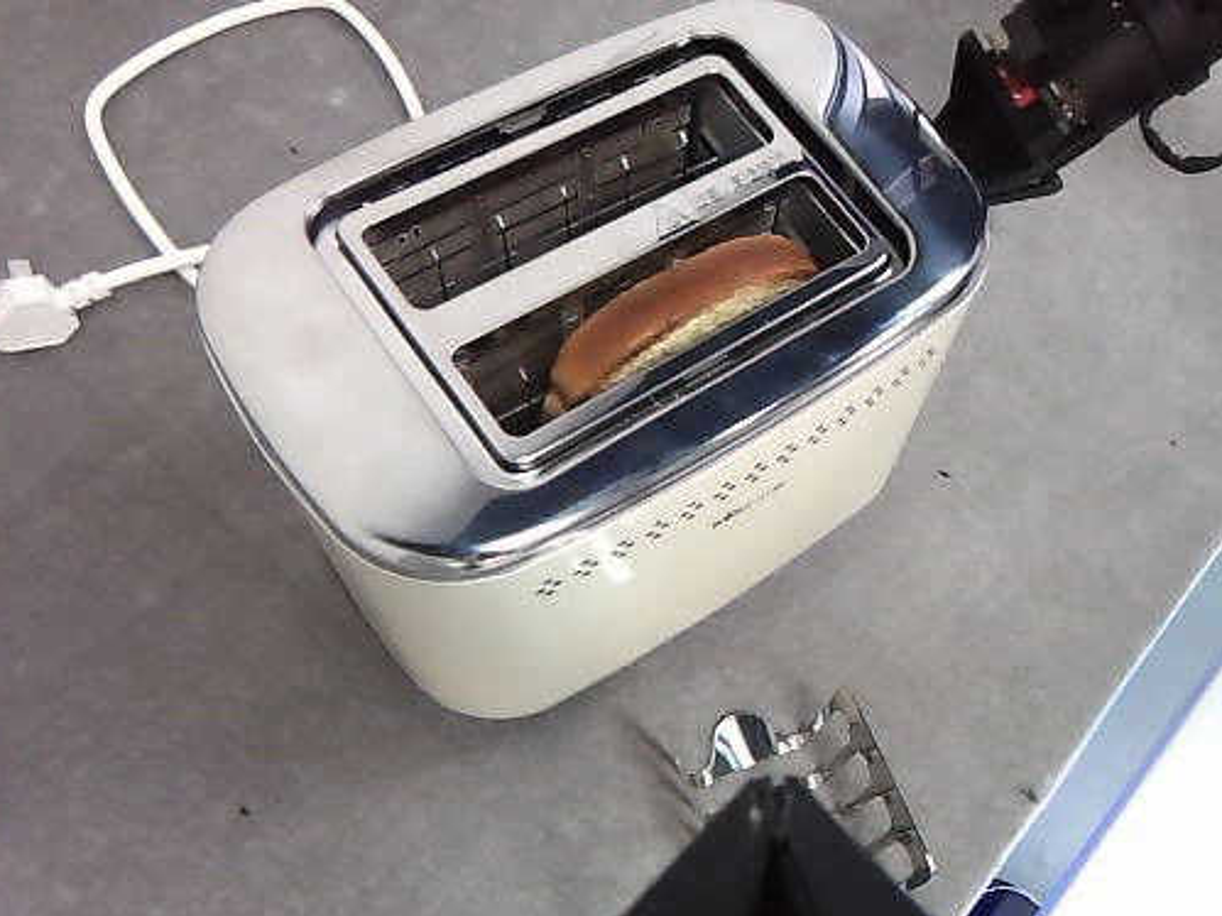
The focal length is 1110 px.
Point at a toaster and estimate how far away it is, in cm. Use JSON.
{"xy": [586, 527], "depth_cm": 32.6}
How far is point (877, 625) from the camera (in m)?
0.517
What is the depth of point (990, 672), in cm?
51.6
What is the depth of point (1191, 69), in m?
0.488
